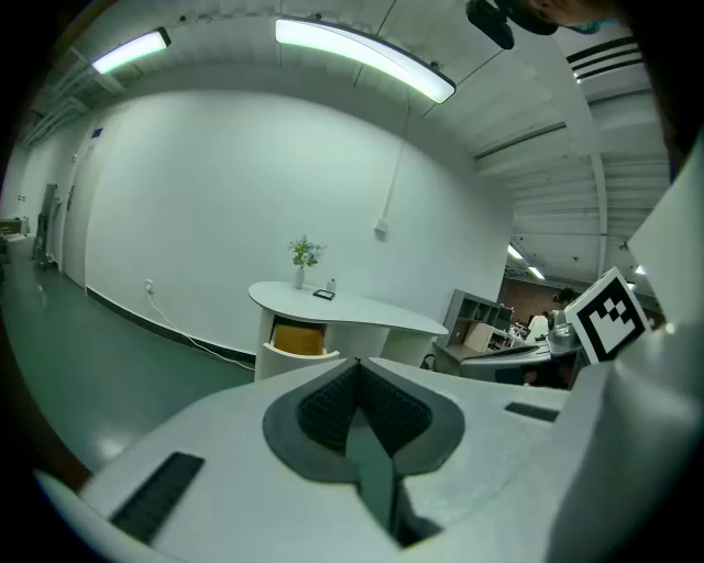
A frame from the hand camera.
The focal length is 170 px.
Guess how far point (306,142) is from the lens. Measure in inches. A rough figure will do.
Approximately 40 in.
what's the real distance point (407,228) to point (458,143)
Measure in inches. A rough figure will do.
Approximately 50 in.
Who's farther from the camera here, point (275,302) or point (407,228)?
Point (407,228).
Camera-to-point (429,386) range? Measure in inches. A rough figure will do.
Approximately 3 in.
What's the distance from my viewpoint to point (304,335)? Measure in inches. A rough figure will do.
Approximately 30 in.
